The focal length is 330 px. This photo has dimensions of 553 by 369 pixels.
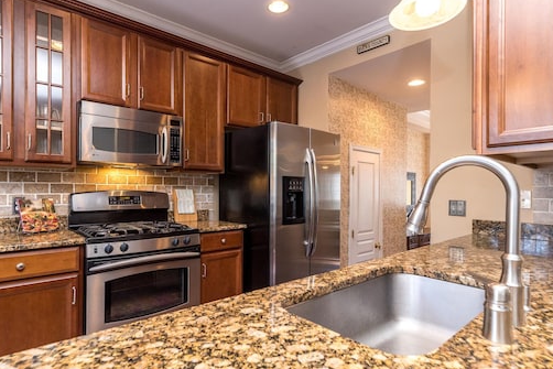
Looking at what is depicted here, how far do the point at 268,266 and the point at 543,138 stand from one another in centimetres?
199

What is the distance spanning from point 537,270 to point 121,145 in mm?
2489

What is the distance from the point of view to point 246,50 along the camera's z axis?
347cm

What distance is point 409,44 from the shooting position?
2.80m

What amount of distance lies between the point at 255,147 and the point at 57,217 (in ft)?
5.28

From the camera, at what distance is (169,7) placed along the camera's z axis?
2645 millimetres

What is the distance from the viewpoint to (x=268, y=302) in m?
0.91

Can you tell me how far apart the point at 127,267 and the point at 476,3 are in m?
2.23

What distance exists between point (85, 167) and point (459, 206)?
2.87 m

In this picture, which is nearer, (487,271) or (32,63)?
(487,271)

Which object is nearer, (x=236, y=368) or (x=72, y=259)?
(x=236, y=368)

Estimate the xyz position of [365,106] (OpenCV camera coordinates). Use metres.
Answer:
(1.08, -0.96, 4.07)

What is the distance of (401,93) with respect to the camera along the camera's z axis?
422 cm

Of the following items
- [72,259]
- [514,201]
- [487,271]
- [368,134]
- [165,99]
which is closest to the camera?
[514,201]

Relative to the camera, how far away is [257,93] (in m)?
3.30

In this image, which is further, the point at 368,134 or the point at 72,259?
the point at 368,134

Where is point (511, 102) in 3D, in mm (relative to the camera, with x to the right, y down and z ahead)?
(829, -288, 1198)

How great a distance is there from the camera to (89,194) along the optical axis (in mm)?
2480

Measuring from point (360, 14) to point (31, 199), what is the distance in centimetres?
294

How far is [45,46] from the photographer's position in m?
2.10

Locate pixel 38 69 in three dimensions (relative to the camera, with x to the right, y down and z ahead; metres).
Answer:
(-1.55, -0.75, 2.07)

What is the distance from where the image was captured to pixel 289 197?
2806 mm

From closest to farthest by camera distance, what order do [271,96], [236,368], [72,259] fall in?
1. [236,368]
2. [72,259]
3. [271,96]
